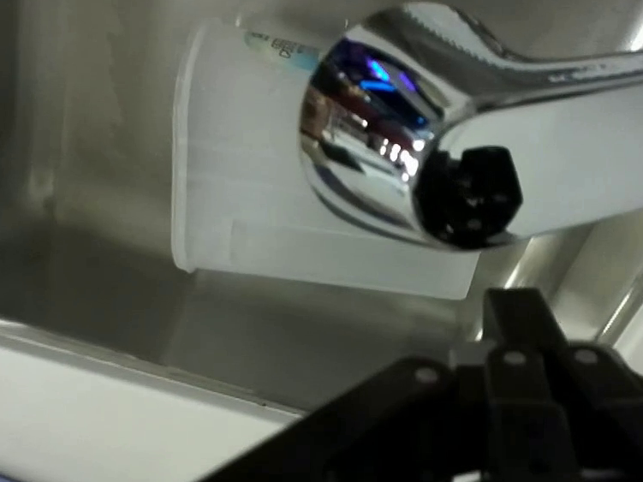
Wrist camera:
| the tap nozzle at x=615, y=116 camera distance | 129mm |
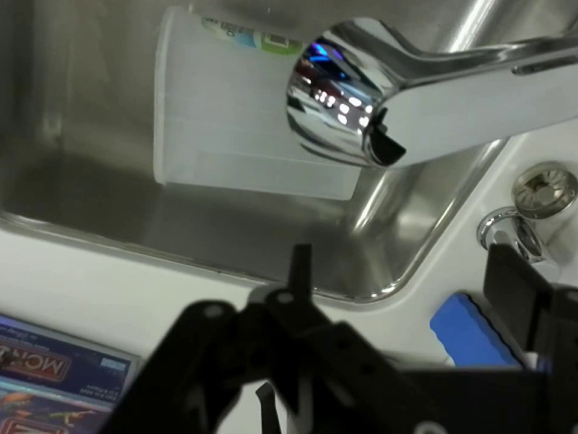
| the spot at pixel x=283, y=102 camera distance | 416mm |
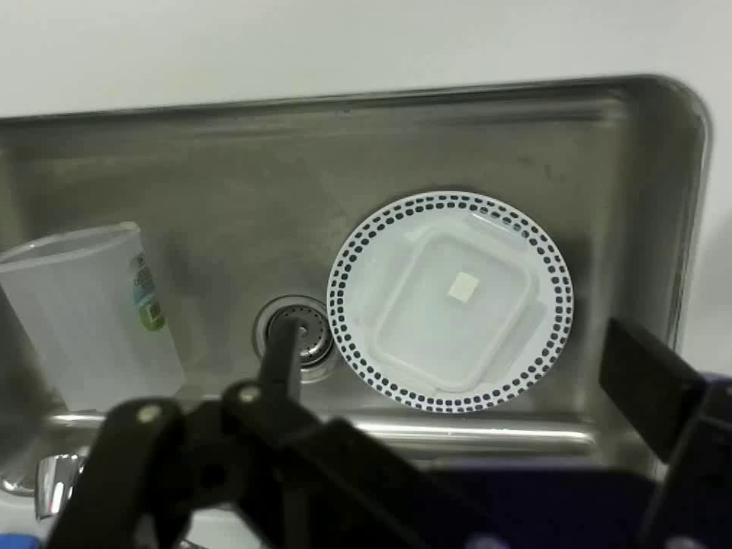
| the sink at x=195, y=183 camera distance | 616mm |
